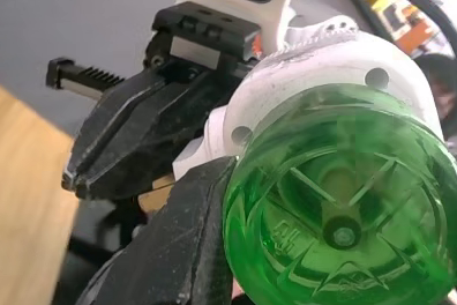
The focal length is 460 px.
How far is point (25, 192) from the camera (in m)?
0.444
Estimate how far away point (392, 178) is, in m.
0.079
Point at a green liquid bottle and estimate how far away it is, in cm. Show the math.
Location: (347, 206)
Endpoints: (258, 304), (430, 132)
Size in the image = sqrt((430 - 258)^2 + (304 - 132)^2) = 243 px
Real size ≈ 4.3 cm
Distance = focal length * real size / size in the image = 460 * 4.3 / 243 = 8.1 cm
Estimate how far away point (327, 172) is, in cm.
8.0
